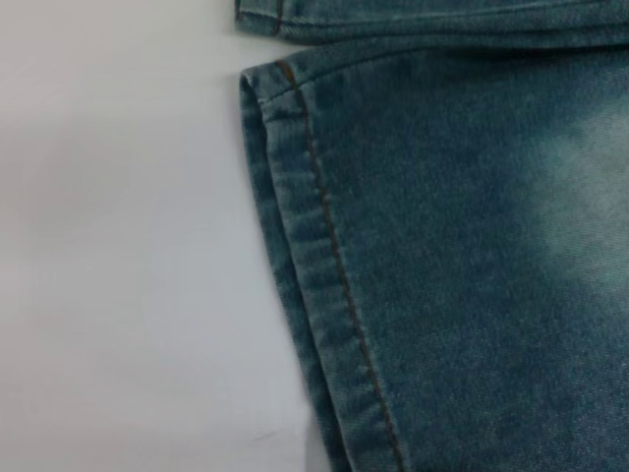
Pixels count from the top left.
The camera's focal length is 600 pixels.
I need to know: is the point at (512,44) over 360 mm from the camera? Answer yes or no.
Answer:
no
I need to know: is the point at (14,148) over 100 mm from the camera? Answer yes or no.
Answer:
yes
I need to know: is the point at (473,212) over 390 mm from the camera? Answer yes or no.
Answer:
no
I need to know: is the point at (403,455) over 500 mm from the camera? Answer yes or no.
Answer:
no
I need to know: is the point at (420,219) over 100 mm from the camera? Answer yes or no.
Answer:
yes
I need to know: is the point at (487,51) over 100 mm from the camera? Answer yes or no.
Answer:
yes
